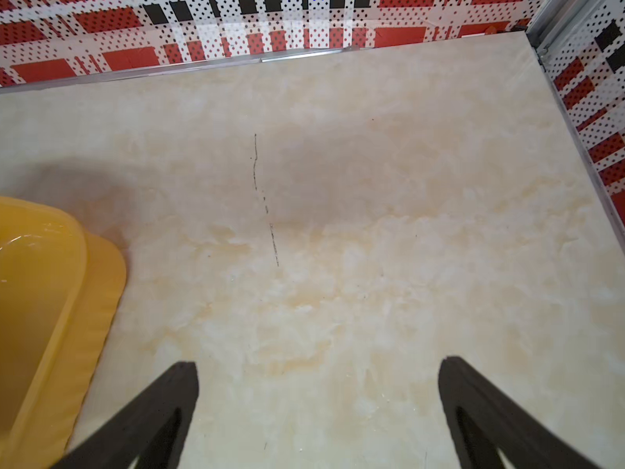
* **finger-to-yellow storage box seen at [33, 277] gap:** 33 centimetres.
